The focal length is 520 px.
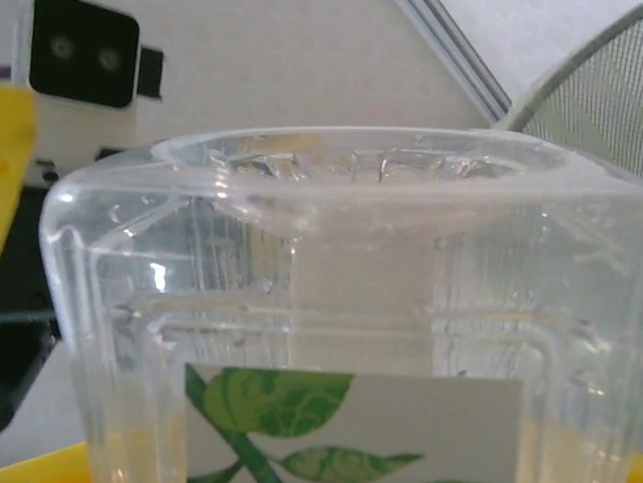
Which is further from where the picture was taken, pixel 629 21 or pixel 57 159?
pixel 629 21

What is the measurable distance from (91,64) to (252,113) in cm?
53.5

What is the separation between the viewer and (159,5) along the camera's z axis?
66.6 centimetres

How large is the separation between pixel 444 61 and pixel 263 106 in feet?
1.059

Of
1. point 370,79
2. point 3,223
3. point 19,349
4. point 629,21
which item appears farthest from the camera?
point 370,79

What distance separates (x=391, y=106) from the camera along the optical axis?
829 mm

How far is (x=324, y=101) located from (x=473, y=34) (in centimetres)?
25.8

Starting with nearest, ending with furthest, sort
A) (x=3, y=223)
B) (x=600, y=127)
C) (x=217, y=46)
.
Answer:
(x=3, y=223), (x=600, y=127), (x=217, y=46)

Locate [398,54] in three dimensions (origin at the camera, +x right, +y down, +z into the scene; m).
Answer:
(0.123, -0.298, 0.819)

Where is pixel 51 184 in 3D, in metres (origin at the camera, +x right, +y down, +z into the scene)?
(-0.108, -0.023, 0.211)

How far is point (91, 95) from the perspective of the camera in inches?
8.58

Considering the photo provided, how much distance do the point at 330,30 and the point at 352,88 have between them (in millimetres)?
90

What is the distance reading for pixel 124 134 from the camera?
0.229m

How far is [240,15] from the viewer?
0.711m

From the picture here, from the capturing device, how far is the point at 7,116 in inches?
4.86

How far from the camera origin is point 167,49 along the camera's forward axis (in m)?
0.680

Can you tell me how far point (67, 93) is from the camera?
0.213 meters

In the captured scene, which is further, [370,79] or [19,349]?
[370,79]

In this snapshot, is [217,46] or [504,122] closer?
[504,122]

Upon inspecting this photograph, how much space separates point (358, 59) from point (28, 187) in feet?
2.192

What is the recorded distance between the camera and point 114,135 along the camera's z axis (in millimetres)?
228

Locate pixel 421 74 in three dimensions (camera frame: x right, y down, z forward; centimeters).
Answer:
(16.5, -27.5, 84.1)

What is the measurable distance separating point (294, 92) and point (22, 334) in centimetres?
56.4
